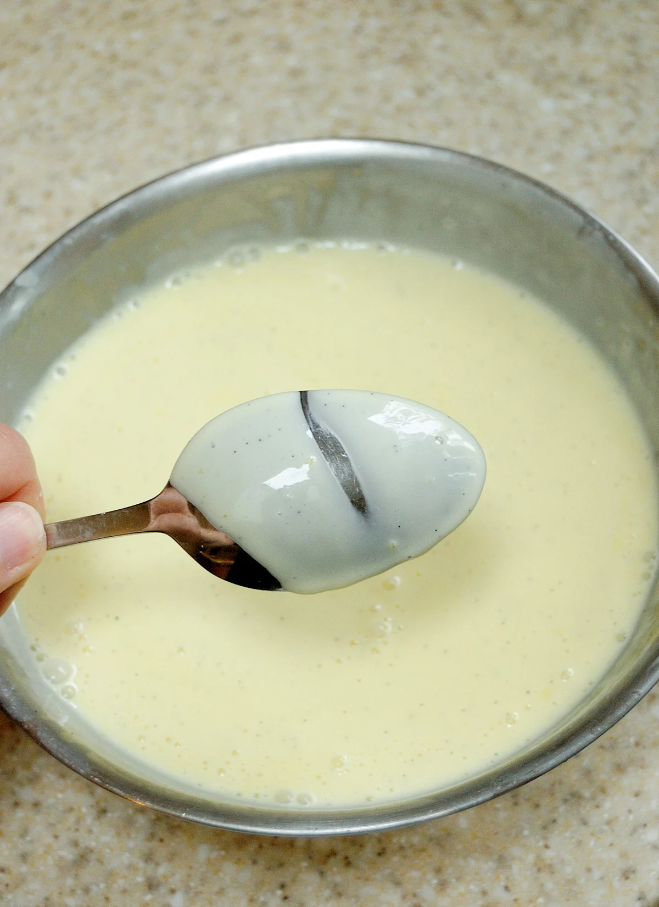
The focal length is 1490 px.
What's the distance to the metal spoon located at (195, 522) from the camera position? Reply in plain English. -> Approximately 12.6 in.
